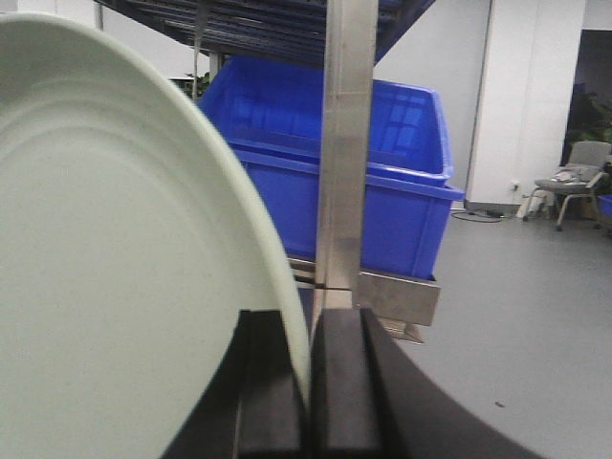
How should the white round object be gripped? Grip it gently by its rim and keep it steady.
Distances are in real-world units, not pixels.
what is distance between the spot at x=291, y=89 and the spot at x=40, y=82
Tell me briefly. Around 32.6 inches, point to point.
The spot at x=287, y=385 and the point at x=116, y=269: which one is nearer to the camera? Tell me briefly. The spot at x=287, y=385 is nearer the lens.
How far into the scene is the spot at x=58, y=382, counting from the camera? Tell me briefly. Roughly 6.2 inches from the viewpoint.
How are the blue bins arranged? Stacked one on another
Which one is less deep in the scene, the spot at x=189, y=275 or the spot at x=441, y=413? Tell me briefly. That's the spot at x=441, y=413.
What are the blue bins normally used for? Storing and carrying items
